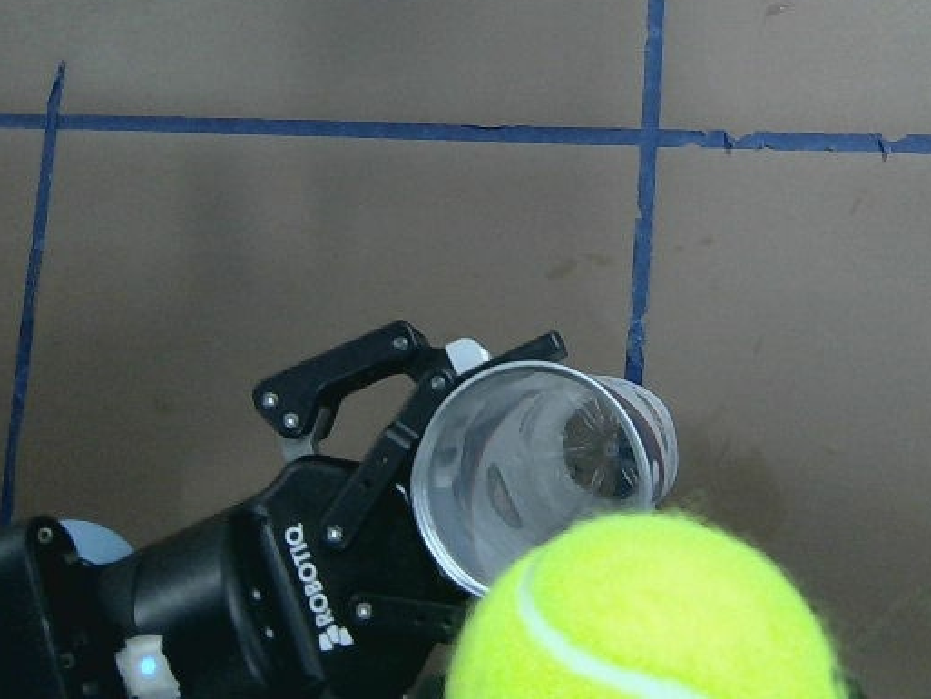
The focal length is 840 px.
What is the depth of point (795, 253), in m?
0.46
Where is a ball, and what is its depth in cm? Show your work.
Position in the image: (648, 614)
Endpoints: (476, 605), (808, 605)
Size in pixels = 808 - 476 = 332 px
Real size ~ 6.1 cm
Distance from the camera = focal length * real size / size in pixels = 840 * 6.1 / 332 = 15.4 cm
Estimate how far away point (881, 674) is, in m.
0.43
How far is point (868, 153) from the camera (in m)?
0.45
